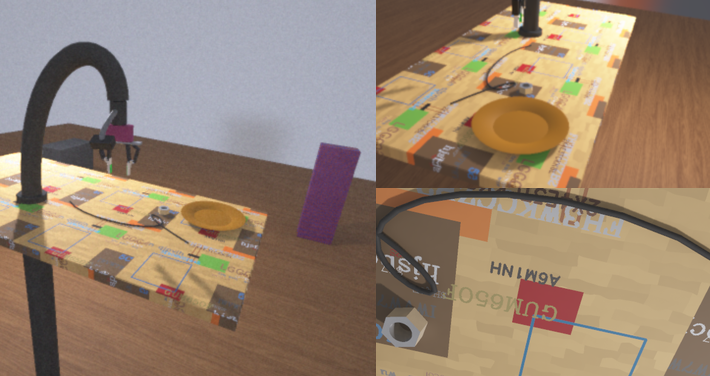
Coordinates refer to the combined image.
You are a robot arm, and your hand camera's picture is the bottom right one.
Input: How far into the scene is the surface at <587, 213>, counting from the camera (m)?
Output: 0.229 m.
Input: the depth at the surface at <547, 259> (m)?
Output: Somewhere near 0.246 m.
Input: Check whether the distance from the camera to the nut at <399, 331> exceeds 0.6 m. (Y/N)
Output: N
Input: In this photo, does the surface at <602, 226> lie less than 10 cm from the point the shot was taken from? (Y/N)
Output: N
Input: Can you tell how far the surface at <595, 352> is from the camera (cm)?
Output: Maybe 28.2 cm.
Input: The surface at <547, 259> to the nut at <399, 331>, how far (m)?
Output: roughly 0.156 m
